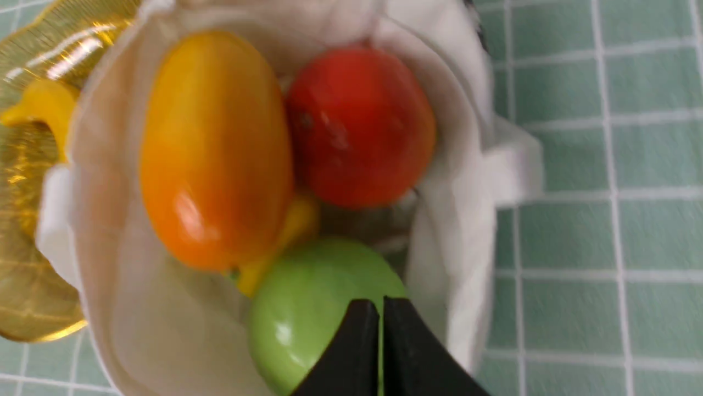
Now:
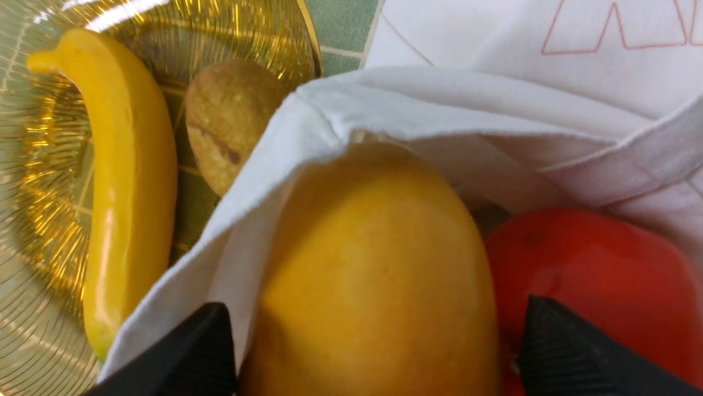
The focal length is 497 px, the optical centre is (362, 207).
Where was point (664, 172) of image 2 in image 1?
[373, 16]
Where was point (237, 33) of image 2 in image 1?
hidden
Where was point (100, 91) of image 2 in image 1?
[57, 109]
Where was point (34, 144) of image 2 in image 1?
[13, 179]
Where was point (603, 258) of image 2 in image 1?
[341, 55]
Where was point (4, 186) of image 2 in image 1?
out of view
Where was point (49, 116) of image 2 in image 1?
[22, 157]
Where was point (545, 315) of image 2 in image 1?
on the gripper
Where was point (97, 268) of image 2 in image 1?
hidden
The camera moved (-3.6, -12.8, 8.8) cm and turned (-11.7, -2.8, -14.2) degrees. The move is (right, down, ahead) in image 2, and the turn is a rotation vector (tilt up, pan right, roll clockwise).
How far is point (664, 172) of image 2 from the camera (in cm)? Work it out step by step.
Same point in image 1: (373, 16)
Lens distortion: small
With the camera's turn undone = (373, 16) rotated by (11.7, 2.8, 14.2) degrees = (465, -99)
Shift in y = -99 - 172 = -271 px
Pixels from centre = -99 - 207 = -306 px
Depth = (focal length * move down - pixels from centre * move ahead) / shift = (497 * (-12.8) - (-306) * 8.8) / (-271) = (-6361.6 - (-2692.8)) / (-271) = -3668.8 / (-271) = 13.5 cm
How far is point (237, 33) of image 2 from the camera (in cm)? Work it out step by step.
Same point in image 1: hidden, so can't triangulate
Depth by eye ≈ 25.5 cm
